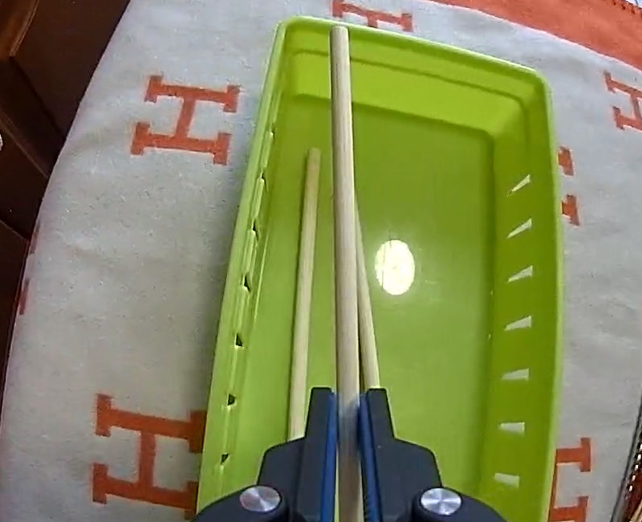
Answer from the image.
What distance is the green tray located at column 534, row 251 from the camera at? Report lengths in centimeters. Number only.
18.5

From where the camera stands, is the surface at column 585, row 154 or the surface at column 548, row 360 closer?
surface at column 548, row 360

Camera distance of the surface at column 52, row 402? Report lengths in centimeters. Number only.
17.8

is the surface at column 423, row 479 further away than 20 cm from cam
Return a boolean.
false

